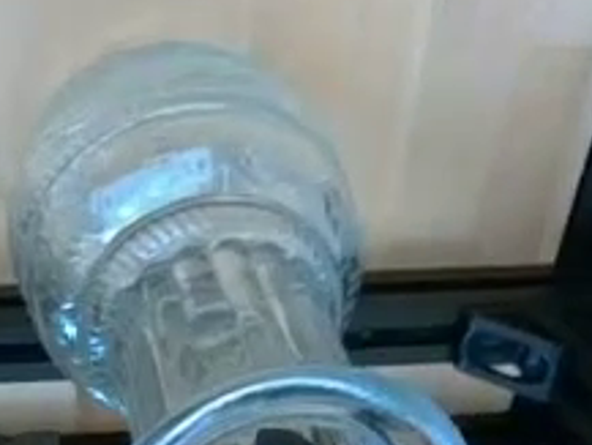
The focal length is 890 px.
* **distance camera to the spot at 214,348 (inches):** 5.7
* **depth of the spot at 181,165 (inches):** 7.1
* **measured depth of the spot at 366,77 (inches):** 9.5
